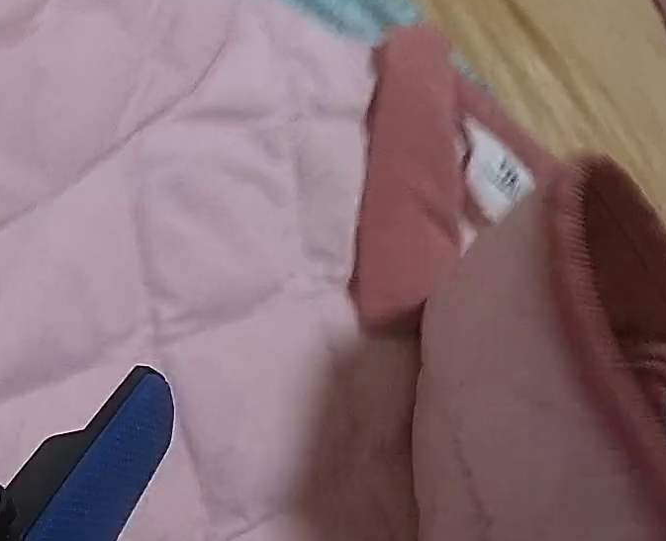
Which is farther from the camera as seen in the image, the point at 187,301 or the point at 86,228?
the point at 187,301

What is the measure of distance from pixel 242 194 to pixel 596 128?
1.464 ft

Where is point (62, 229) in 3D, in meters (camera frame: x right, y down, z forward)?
(-0.085, -0.011, 0.178)

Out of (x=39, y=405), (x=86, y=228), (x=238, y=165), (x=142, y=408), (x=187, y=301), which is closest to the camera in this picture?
(x=142, y=408)

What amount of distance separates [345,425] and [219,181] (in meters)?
0.106

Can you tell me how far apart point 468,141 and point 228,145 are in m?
0.168

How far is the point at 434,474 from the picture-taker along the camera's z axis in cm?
21.6

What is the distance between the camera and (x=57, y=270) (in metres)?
0.174

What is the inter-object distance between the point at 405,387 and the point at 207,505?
0.107 metres

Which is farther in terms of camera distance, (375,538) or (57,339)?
(375,538)

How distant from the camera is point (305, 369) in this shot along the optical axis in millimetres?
234

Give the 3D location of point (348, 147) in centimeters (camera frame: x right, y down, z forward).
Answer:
(0.7, -5.5, 27.0)

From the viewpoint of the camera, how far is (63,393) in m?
0.170

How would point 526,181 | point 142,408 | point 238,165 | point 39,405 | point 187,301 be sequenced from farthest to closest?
point 526,181 → point 238,165 → point 187,301 → point 39,405 → point 142,408

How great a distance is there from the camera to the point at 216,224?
22.2 centimetres

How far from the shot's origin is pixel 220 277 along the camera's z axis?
219 mm

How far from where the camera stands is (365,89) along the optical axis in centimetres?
28.3

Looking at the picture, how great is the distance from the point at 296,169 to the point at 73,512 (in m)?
0.191

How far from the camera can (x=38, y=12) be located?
0.184 meters

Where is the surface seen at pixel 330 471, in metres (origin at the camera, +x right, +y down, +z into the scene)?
(-0.003, 0.077, 0.226)

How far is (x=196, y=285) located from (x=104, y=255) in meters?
0.036

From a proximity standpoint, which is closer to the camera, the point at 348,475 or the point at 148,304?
the point at 148,304

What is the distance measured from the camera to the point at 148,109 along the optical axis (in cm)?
21.1
